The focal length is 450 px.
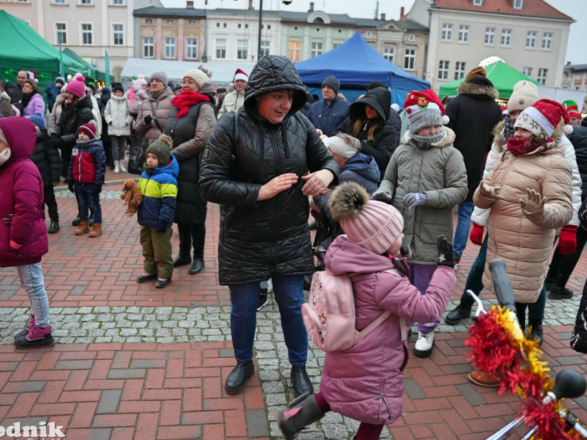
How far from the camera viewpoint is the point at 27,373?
3.23 m

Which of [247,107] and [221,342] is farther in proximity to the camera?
[221,342]

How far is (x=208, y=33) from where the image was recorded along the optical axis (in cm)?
4343

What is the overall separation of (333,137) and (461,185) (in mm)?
1086

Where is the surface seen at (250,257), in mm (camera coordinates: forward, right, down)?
(2909, -278, 241)

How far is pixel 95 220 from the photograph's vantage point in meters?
6.56

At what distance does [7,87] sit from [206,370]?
10854 mm

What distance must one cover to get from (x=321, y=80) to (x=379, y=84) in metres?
6.18

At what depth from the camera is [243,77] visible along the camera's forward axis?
7.18 meters

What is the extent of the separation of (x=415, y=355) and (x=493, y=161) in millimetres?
1834

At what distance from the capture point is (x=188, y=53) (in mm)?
44220

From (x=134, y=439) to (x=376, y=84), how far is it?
4833 millimetres

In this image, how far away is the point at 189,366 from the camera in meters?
3.41

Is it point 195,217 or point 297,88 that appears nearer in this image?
point 297,88

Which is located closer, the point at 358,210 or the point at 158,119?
the point at 358,210

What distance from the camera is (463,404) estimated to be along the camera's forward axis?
3088mm

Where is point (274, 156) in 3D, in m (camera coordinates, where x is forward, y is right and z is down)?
(2.82, -0.12, -0.40)

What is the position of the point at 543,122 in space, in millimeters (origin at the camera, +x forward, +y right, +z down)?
(3076, 1709, -668)

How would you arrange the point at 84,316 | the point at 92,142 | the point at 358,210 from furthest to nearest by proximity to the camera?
the point at 92,142, the point at 84,316, the point at 358,210

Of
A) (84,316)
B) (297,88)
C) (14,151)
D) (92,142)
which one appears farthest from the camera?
(92,142)

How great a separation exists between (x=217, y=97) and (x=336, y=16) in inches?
1500

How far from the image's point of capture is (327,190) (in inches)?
113

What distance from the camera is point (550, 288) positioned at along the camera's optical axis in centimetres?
520
